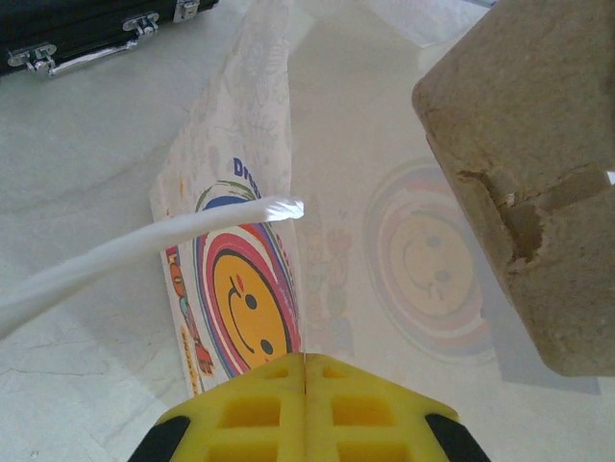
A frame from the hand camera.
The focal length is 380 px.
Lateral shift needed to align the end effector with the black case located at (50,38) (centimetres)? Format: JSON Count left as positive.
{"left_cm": 19.4}
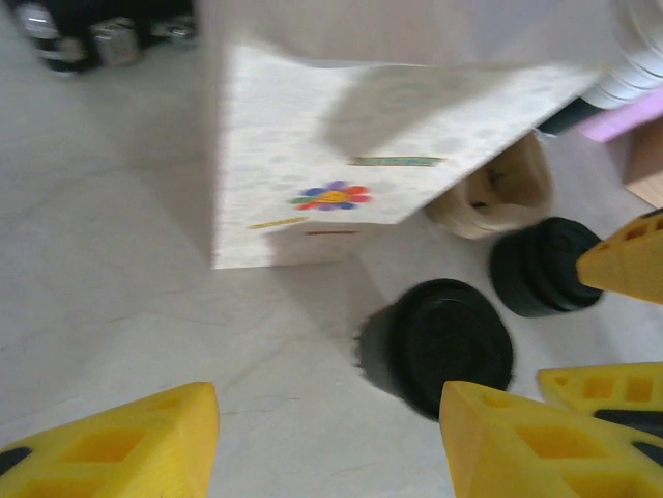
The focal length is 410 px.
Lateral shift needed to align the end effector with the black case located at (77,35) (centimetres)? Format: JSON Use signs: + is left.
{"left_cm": 18.0}
